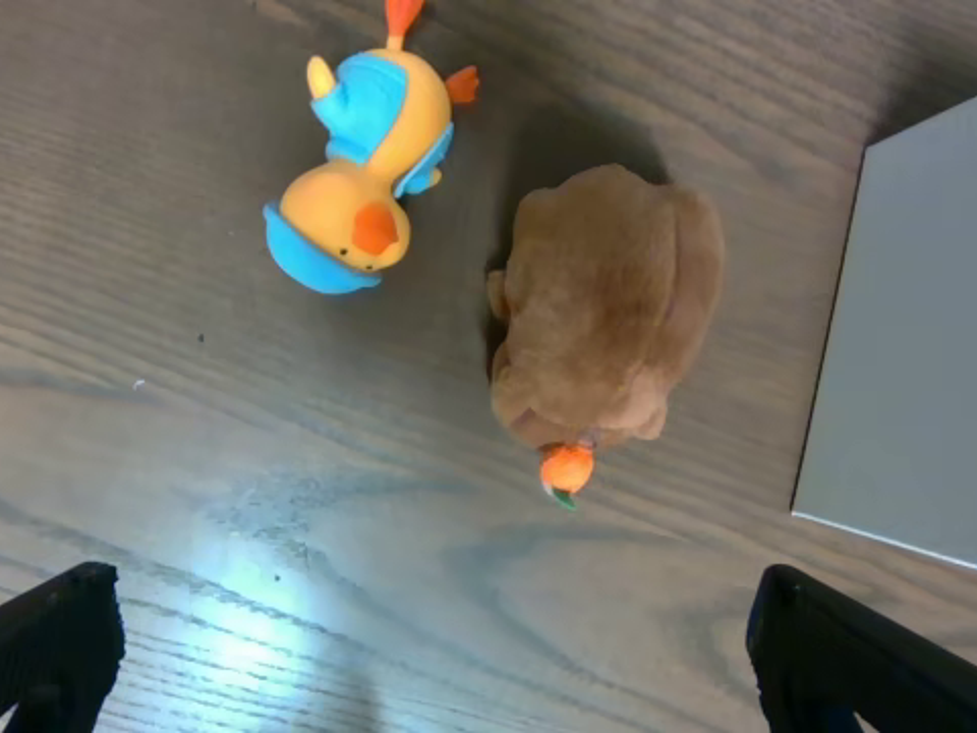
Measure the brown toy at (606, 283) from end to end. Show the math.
Actual size ≈ 10.7 cm
Edges: (536, 447), (649, 183)
Apparent size = √((649 - 536)² + (447 - 183)²) = 287 px
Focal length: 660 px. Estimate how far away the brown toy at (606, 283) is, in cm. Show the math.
Distance = focal length · actual size / apparent size = 660 · 10.7 / 287 = 24.6 cm
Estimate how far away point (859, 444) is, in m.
0.281
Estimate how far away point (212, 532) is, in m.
0.288
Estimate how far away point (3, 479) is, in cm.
28.0
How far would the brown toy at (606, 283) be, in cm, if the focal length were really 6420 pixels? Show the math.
Distance = focal length · actual size / apparent size = 6420 · 10.7 / 287 = 239.4 cm
